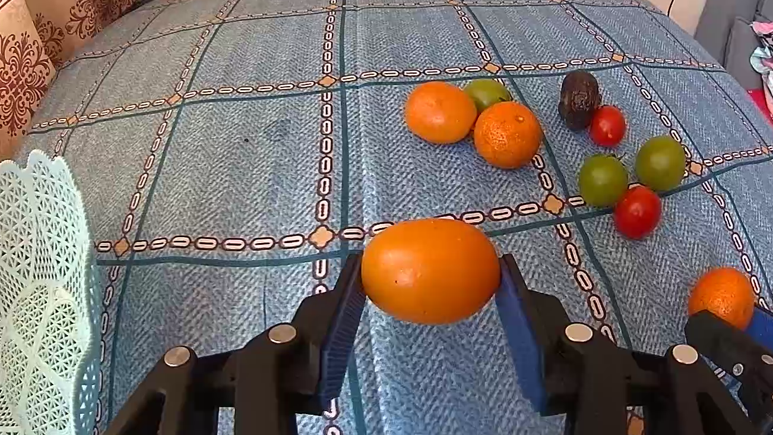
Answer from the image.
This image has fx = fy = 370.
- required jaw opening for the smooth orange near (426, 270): 1.7 inches
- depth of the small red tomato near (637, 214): 6.8 inches
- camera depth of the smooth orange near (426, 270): 4.1 inches
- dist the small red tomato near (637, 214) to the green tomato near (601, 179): 1.1 inches
